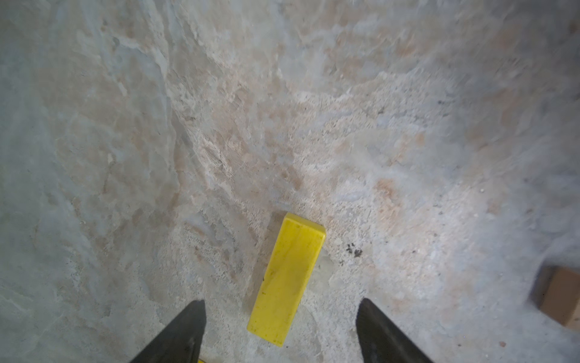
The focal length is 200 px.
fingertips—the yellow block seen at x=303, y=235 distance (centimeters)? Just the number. 4
